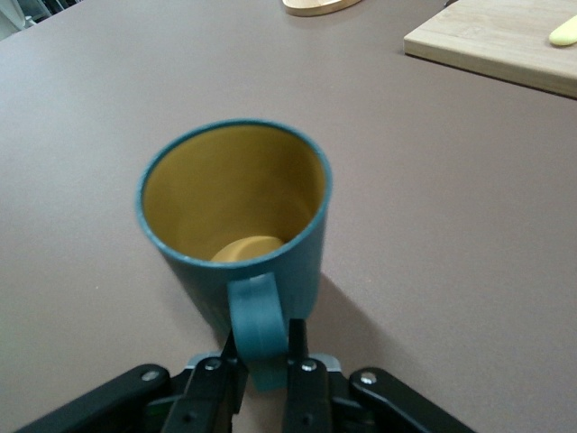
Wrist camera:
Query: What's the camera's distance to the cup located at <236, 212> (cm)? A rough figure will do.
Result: about 21 centimetres
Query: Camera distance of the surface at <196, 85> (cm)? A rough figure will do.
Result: about 44 centimetres
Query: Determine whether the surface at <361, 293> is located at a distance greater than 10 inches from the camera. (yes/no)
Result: no
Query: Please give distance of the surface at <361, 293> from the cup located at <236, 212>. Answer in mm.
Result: about 89 millimetres
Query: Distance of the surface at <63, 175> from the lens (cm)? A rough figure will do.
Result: about 38 centimetres
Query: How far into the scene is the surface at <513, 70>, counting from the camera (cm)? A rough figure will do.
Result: about 29 centimetres
